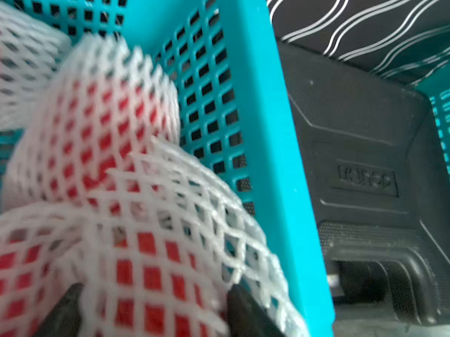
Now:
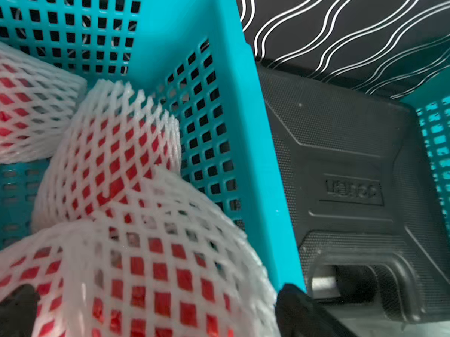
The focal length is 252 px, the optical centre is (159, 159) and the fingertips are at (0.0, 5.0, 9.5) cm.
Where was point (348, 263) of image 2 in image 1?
[359, 258]
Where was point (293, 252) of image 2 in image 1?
[315, 240]
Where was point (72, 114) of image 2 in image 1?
[50, 74]
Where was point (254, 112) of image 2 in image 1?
[269, 75]
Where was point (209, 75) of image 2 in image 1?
[214, 34]
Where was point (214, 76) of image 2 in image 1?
[221, 35]
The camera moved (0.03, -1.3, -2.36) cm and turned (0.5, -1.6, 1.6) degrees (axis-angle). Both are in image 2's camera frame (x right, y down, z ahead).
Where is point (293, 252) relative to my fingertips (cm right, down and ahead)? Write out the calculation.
Match in image 1: (315, 240)
Lens distortion: small
With the camera's turn undone = (315, 240) rotated by (-0.5, 1.6, -1.6) degrees = (328, 239)
Parallax in x = 328 - 293 = 35 px
Pixels from centre = 328 - 159 = 169 px
Depth = (focal length * move right - pixels from centre * move ahead) / parallax = (252 * 0.03 - 169 * (-2.36)) / 35 = (7.56 - (-398.84)) / 35 = 406.4 / 35 = 11.6 cm
Right of the camera: about 6.2 cm
Down from the camera: about 4.0 cm
Offset = (right, down, depth) - fingertips = (6.2, 4.0, 11.6) - (0.0, 5.0, 9.5) = (6.2, -1.0, 2.1) cm
Would the fingertips close on that exact spot? no
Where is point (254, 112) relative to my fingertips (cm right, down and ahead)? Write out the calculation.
Match in image 1: (269, 75)
Lens distortion: small
With the camera's turn undone = (269, 75) rotated by (-0.5, 1.6, -1.6) degrees = (275, 73)
Parallax in y = 73 - 112 = -39 px
Pixels from centre = 73 - 159 = -86 px
Depth = (focal length * move down - pixels from centre * move ahead) / parallax = (252 * (-1.3) - (-86) * (-2.36)) / (-39) = (-327.6 - 202.96) / (-39) = -530.56 / (-39) = 13.6 cm
Right of the camera = (x - centre x) * depth / focal length = (254 - 159) * 13.6 / 252 = 5.1 cm
Down from the camera = (y - centre y) * depth / focal length = (112 - 159) * 13.6 / 252 = -2.5 cm
Offset = (right, down, depth) - fingertips = (5.1, -2.5, 13.6) - (0.0, 5.0, 9.5) = (5.1, -7.5, 4.1) cm
Would the fingertips close on that exact spot? no
